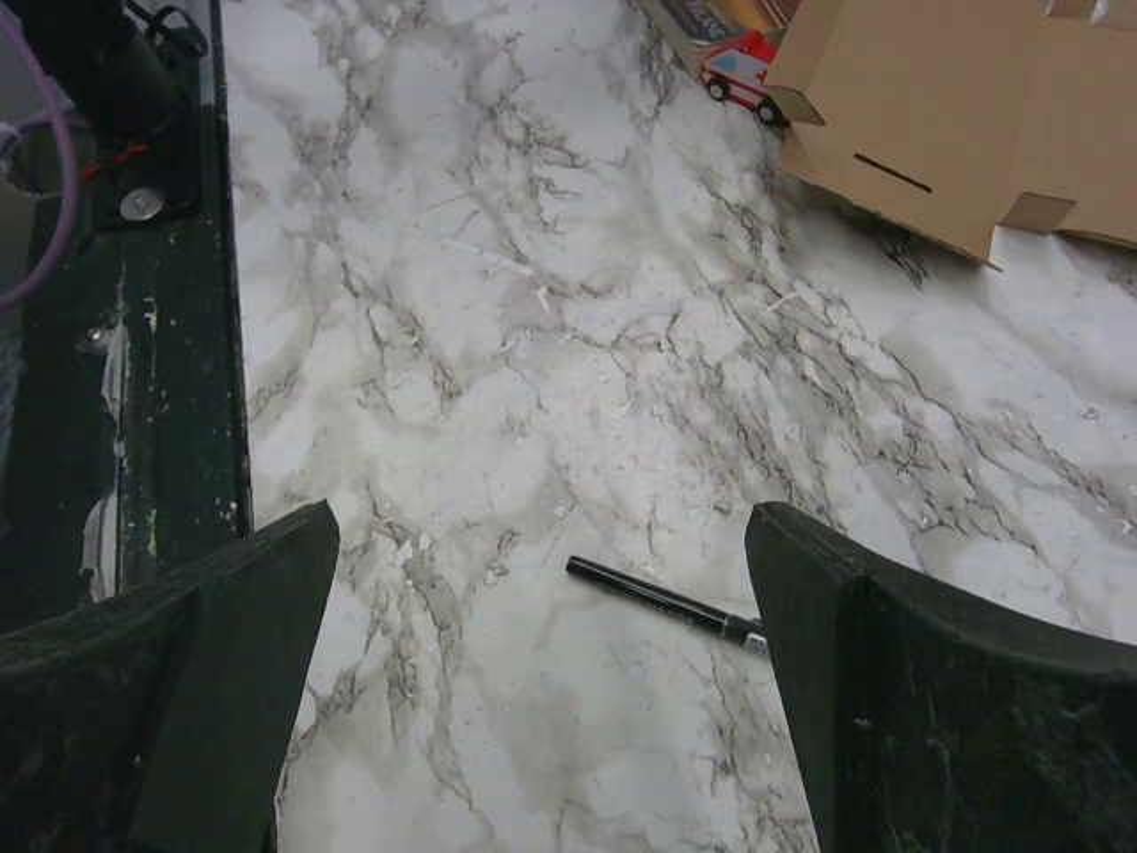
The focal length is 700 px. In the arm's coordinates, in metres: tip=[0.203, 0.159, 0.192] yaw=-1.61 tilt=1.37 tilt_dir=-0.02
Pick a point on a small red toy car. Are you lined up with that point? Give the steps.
Small red toy car: pixel (736, 70)
Spot straight below the gripper: (583, 664)
Offset right in the picture ≈ 0.104 m
Offset up in the picture ≈ 0.347 m
Picture right, in the arm's axes = (cos(yaw), sin(yaw)) = (cos(-1.61), sin(-1.61)) = (-0.039, -0.999)
Picture up, in the arm's axes = (-sin(yaw), cos(yaw)) = (0.999, -0.039)
Move = offset right * picture right + offset up * picture up = 0.104 * (-0.039, -0.999) + 0.347 * (0.999, -0.039) = (0.343, -0.117) m
Goal = tip + move = (0.203, 0.159) + (0.343, -0.117) = (0.546, 0.042) m
Distance to move = sqrt(0.343^2 + (-0.117)^2) = 0.362 m
Lined up (within 0.02 m)? 0.362 >= 0.02, so no
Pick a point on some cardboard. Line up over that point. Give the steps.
Cardboard: pixel (962, 116)
Spot straight below the gripper: (583, 664)
Offset right in the picture ≈ 0.242 m
Offset up in the picture ≈ 0.317 m
Picture right, in the arm's axes = (cos(yaw), sin(yaw)) = (cos(-1.61), sin(-1.61)) = (-0.039, -0.999)
Picture up, in the arm's axes = (-sin(yaw), cos(yaw)) = (0.999, -0.039)
Move = offset right * picture right + offset up * picture up = 0.242 * (-0.039, -0.999) + 0.317 * (0.999, -0.039) = (0.307, -0.254) m
Goal = tip + move = (0.203, 0.159) + (0.307, -0.254) = (0.510, -0.095) m
Distance to move = sqrt(0.307^2 + (-0.254)^2) = 0.398 m
Lined up before moving (within 0.02 m)? 0.398 >= 0.02, so no
